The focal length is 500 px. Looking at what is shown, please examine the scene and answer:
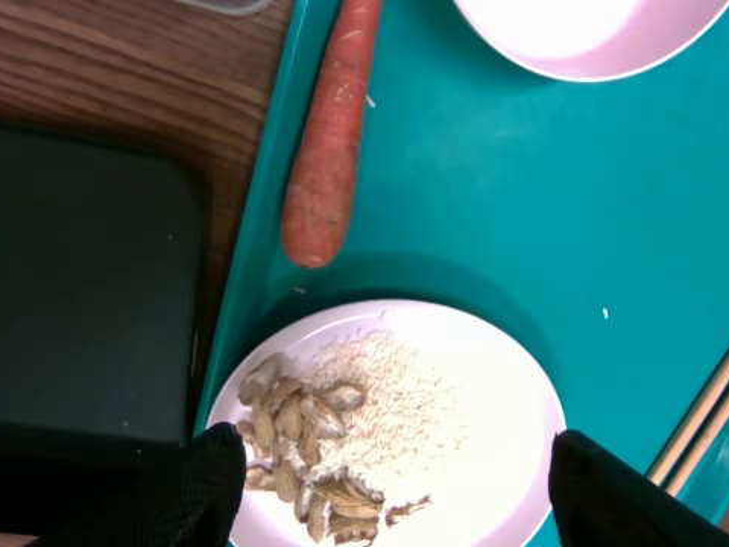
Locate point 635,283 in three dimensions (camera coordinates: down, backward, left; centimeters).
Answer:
(0.5, -24.4, -14.0)

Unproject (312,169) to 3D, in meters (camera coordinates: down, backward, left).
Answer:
(-0.043, -0.204, 0.021)

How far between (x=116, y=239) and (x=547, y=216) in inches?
7.98

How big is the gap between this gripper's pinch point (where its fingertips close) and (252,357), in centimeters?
15.2

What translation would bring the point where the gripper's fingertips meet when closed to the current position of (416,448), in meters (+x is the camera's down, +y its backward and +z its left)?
(0.057, -0.160, -0.022)

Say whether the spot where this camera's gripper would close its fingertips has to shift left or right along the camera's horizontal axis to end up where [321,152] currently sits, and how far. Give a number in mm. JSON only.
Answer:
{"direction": "left", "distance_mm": 23}

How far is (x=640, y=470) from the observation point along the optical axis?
0.278 m

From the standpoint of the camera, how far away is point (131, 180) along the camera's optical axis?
0.227 meters

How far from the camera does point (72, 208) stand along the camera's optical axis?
230 millimetres

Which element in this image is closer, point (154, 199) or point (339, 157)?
point (339, 157)

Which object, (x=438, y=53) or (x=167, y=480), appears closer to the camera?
(x=167, y=480)

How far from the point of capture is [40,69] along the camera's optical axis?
0.217 metres

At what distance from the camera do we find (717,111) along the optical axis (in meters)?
0.219

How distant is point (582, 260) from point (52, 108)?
0.253 metres

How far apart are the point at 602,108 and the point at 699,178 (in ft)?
0.204

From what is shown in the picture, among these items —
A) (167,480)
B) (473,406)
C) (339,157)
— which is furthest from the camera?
(473,406)

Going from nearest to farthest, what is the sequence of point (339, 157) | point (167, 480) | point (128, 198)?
1. point (167, 480)
2. point (339, 157)
3. point (128, 198)

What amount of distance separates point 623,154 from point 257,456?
0.239 meters

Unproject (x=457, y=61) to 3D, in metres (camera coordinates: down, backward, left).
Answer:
(-0.093, -0.213, -0.041)

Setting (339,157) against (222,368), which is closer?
(339,157)

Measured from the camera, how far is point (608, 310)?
0.249m

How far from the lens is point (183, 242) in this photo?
9.25 inches

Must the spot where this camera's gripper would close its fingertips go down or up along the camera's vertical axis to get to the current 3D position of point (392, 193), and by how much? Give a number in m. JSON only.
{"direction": "up", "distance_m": 0.071}

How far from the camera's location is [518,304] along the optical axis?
24.7 cm

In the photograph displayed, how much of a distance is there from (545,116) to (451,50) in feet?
0.171

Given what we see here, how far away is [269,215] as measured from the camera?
228 millimetres

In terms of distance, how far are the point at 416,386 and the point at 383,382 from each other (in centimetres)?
1.7
